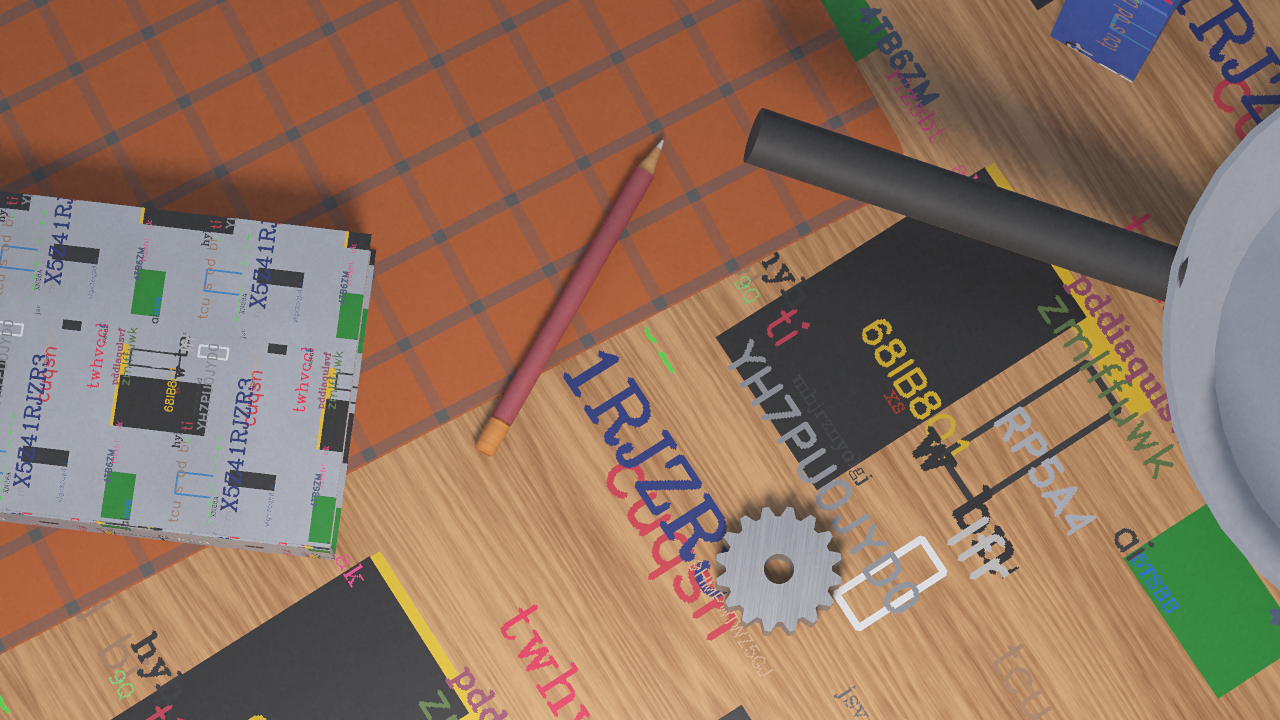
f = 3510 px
In this image, the depth of the gear at pixel (789, 549) is roughly 4.4 feet.
The camera sees the pen at pixel (568, 304) at a depth of 4.5 feet.
Relative to the camera, the surface at (1131, 657) sits at a depth of 4.4 feet.
The depth at the surface at (172, 335) is 4.4 feet.
